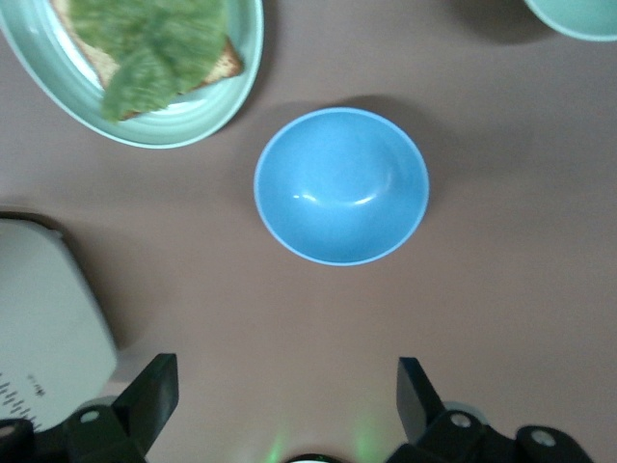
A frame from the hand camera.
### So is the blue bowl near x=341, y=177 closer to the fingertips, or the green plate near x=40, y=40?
the blue bowl

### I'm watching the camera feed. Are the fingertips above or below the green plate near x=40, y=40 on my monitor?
below

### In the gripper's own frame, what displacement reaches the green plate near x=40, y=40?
left 8.0 inches, up 8.0 inches and forward 5.7 inches

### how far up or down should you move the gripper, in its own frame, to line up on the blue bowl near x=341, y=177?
up 3.9 inches

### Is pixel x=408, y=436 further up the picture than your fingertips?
no

